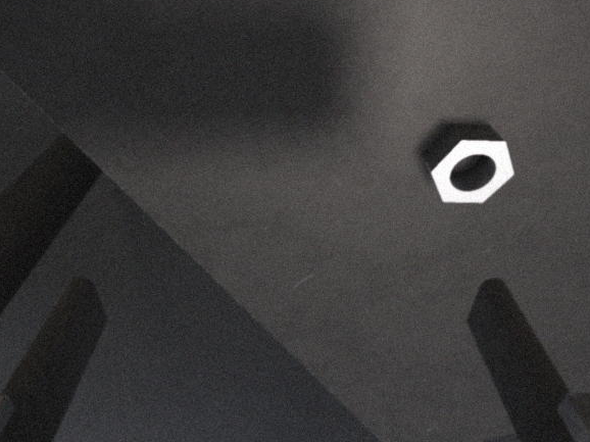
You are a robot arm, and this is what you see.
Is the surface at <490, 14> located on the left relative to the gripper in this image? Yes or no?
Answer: no
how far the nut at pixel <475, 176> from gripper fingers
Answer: 13.2 centimeters
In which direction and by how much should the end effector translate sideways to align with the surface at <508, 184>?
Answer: right: 11.2 centimeters
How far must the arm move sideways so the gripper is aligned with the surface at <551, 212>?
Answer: right: 14.0 centimeters
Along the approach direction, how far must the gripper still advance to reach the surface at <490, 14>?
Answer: 10.0 centimeters
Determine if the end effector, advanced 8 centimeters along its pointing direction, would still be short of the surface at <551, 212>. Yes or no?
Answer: yes
